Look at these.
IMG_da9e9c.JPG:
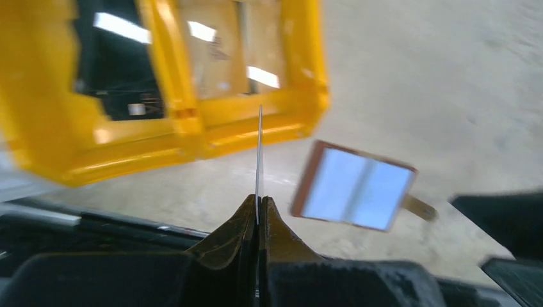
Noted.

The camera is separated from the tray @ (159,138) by 27.2 cm.
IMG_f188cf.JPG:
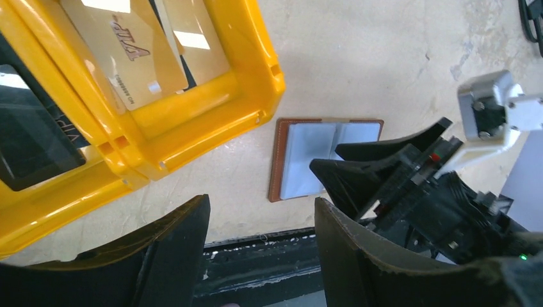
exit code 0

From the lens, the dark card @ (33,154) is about 20.4 cm away.
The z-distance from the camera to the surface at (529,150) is 65.1 cm.
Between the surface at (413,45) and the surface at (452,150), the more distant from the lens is the surface at (413,45).
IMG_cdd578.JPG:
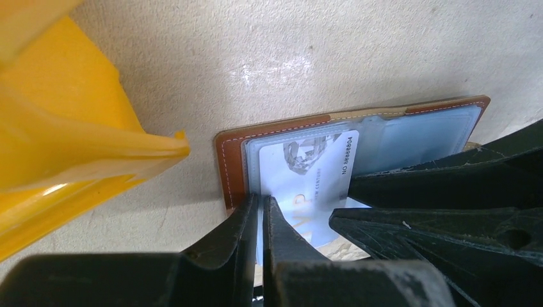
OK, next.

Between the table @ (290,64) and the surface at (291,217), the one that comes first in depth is the table @ (290,64).
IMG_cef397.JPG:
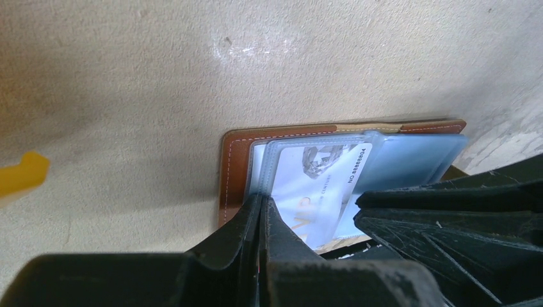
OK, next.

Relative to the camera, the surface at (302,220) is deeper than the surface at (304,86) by 5.2 cm.
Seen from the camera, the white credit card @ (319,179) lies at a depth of 15.4 cm.
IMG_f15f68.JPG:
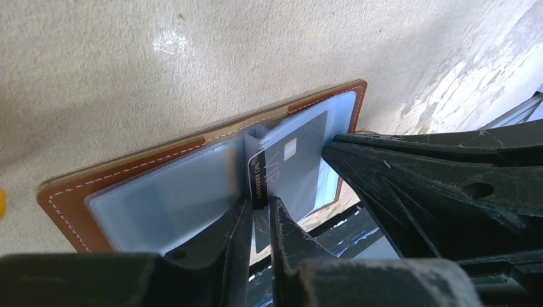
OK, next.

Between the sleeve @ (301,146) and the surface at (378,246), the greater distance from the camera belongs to the surface at (378,246).
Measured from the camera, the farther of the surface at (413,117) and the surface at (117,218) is the surface at (413,117).
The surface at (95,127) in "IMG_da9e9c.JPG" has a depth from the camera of 26.3 cm.
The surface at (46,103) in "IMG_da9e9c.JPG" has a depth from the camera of 22.7 cm.
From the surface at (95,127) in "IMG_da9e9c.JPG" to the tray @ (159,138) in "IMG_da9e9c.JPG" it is 6.0 cm.
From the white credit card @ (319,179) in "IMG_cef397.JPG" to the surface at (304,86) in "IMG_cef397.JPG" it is 5.7 cm.
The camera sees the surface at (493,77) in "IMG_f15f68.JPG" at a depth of 30.0 cm.
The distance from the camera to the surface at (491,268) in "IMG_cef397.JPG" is 14.2 cm.
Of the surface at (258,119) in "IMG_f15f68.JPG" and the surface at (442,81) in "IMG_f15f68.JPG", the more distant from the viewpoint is the surface at (442,81) in "IMG_f15f68.JPG".
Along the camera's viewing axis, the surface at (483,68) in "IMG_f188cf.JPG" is 44.2 cm out.
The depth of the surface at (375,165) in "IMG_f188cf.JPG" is 23.0 cm.
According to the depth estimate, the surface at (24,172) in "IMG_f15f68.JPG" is 8.4 cm from the camera.
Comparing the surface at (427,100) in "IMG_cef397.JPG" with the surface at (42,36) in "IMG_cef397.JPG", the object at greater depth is the surface at (427,100) in "IMG_cef397.JPG".
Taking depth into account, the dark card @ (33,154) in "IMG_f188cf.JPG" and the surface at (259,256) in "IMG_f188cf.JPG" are 26.3 cm apart.
